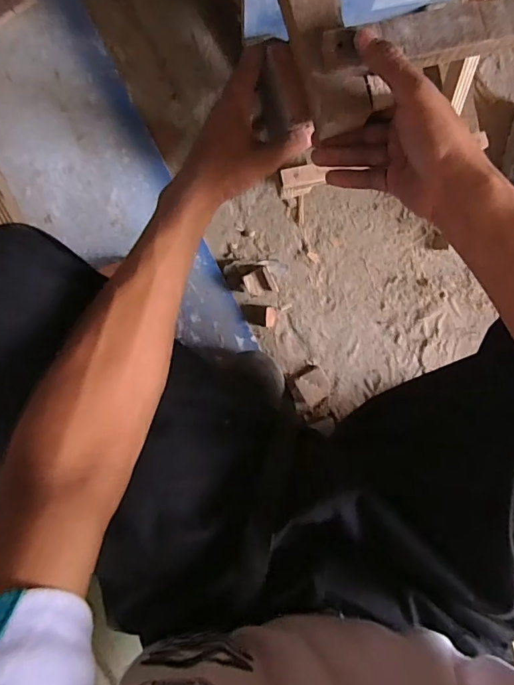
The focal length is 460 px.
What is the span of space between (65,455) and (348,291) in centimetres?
47.9

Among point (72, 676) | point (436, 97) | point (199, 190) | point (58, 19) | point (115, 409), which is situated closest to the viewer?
point (72, 676)

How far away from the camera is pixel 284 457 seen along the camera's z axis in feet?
1.444

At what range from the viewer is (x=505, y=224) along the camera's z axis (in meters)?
0.276

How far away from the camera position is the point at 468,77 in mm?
476

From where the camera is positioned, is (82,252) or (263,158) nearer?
(263,158)

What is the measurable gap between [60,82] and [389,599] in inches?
29.05

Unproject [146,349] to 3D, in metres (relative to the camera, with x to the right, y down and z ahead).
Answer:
(-0.078, 0.003, 0.345)

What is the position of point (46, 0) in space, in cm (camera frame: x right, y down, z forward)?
(-28.9, -47.6, 63.4)

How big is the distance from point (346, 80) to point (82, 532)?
0.343 metres

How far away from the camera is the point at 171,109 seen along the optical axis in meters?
0.653

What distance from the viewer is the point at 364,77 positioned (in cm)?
31.6

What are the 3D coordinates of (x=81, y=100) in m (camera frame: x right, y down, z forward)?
(-0.242, -0.341, 0.647)

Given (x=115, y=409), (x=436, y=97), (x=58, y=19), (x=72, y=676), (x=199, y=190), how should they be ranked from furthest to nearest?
1. (x=58, y=19)
2. (x=199, y=190)
3. (x=115, y=409)
4. (x=436, y=97)
5. (x=72, y=676)

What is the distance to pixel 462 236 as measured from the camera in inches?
11.90

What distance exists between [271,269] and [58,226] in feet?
0.987

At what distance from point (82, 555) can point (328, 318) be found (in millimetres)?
478

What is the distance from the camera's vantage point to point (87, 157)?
2.154 feet

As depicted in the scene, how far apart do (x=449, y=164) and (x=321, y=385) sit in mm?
446

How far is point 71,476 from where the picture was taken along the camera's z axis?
0.296m

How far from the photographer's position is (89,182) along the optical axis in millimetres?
658

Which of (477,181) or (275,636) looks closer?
(477,181)

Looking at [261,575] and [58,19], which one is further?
[58,19]
